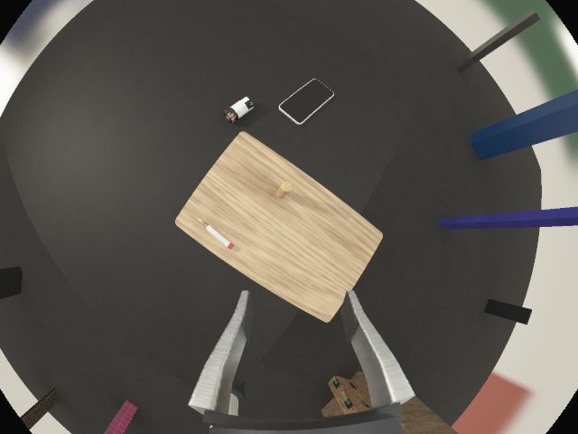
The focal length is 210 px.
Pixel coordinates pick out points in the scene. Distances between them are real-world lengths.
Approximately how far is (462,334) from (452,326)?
33.5cm

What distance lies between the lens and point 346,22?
4.450 ft

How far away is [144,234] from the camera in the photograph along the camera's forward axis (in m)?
0.383

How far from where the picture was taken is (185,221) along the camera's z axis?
0.400 m

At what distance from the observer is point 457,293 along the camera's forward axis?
1.381 m

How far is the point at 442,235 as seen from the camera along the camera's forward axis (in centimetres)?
135.9

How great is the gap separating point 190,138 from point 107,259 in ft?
1.164

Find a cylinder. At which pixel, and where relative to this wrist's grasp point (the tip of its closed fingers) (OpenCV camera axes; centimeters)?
[284,189], offset (-1.3, -10.4, 22.1)

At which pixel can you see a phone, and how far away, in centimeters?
[306, 101], 44.9 centimeters

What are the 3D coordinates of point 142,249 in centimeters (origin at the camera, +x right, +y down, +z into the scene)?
(-32.5, 7.1, 38.0)

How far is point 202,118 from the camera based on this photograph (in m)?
0.416

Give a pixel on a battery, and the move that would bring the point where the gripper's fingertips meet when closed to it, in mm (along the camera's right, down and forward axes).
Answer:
(238, 109), offset (-113, -287, 268)

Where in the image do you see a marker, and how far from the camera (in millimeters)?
(218, 235), 398 millimeters

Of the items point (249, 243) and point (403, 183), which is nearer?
point (249, 243)

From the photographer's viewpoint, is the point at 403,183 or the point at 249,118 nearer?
the point at 249,118

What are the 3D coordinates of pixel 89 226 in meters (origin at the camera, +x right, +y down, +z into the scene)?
(-0.499, 0.024, 0.354)

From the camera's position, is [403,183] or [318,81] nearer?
[318,81]

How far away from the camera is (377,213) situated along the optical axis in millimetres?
1261

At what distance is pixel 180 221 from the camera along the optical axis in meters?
0.397

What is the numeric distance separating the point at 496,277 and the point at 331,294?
2.658m

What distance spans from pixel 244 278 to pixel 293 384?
4.083 ft
